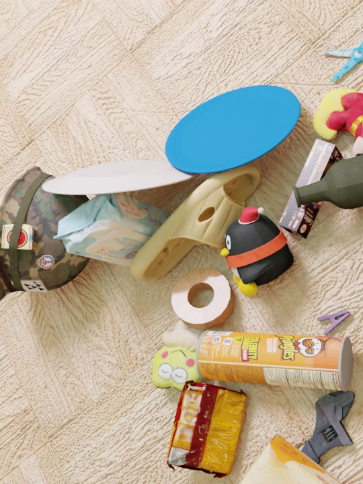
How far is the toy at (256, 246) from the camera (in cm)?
91.6
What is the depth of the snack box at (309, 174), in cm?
93.5
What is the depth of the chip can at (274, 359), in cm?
88.9
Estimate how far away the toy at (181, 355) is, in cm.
96.0
